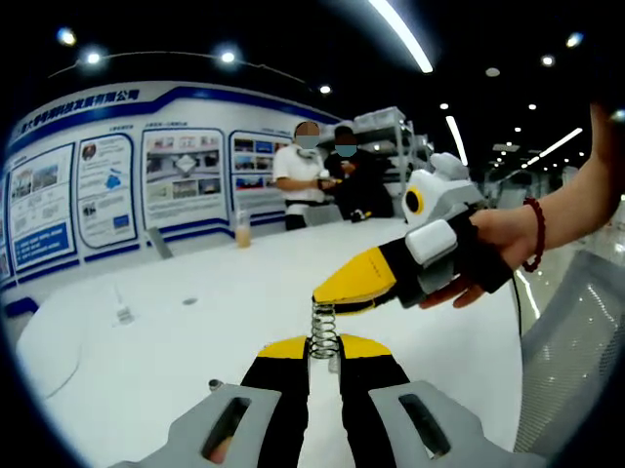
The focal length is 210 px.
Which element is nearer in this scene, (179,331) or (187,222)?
(179,331)

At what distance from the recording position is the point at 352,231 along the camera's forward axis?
120.0 cm

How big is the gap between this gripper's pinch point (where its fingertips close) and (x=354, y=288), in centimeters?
3.5

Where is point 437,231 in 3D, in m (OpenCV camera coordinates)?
(0.078, -0.005, 0.119)

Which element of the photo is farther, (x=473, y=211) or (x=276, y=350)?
(x=473, y=211)

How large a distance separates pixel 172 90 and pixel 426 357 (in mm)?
2726

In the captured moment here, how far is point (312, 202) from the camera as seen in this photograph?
171.3 centimetres

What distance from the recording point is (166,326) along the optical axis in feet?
0.972

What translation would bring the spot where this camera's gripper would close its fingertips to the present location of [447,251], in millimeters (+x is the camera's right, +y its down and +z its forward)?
(80, -51, -1)

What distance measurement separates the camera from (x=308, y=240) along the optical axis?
103.8 cm

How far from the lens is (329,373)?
0.695 ft

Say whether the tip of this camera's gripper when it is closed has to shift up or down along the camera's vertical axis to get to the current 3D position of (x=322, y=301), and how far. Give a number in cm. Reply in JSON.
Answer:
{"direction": "up", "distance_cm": 2.1}

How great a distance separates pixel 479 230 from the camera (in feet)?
0.446

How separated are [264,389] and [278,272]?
54.0cm

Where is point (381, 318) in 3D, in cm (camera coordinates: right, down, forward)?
(10.8, 13.5, 32.2)

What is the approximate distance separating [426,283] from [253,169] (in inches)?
99.68

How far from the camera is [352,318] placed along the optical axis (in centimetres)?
33.2

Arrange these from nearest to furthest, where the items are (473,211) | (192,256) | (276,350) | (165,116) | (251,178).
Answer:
(276,350)
(473,211)
(192,256)
(165,116)
(251,178)

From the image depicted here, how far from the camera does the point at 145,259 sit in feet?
4.979

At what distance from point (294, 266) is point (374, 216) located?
1429 millimetres

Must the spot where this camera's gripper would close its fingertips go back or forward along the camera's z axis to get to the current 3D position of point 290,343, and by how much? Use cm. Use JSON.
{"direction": "back", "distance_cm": 2.3}

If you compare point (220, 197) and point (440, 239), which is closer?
point (440, 239)

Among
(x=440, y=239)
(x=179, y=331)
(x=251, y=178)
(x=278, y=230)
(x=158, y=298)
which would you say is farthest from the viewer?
(x=278, y=230)

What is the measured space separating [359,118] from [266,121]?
123.1 cm

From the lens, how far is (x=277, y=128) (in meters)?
2.512

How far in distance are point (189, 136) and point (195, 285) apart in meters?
1.970

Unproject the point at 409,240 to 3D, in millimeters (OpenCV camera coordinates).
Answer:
(58, 1, 122)
